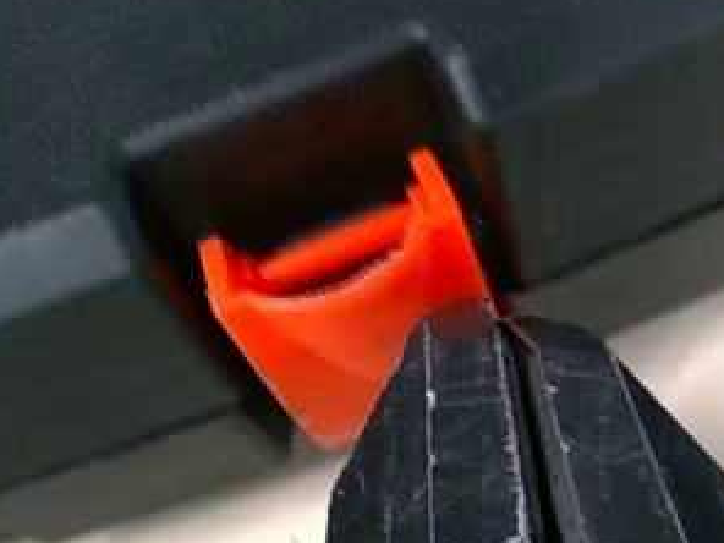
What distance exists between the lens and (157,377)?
11.3 cm

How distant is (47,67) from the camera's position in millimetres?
114

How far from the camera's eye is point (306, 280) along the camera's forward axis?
0.110 m

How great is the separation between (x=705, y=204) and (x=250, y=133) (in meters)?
0.057

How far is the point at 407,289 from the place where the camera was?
0.108 m

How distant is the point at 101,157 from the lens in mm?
102

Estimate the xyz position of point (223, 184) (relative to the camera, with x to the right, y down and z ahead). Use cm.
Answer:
(-1.5, -0.9, 10.6)

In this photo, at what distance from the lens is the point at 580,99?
9.7cm

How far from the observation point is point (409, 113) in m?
0.105

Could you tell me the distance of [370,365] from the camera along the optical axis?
116 millimetres

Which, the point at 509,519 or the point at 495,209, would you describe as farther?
the point at 495,209

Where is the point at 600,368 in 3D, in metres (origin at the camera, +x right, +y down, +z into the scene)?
(0.025, 0.010, 0.100)

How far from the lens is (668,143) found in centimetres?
10.6

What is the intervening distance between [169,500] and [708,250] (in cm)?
8.4

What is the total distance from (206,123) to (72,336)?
0.027 meters

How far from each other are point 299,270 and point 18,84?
3.9 centimetres

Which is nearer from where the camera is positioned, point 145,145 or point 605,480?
point 605,480

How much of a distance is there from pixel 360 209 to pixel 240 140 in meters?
0.017

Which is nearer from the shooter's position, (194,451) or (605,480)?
(605,480)

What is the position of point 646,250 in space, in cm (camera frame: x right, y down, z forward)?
(3.6, -0.3, 12.1)
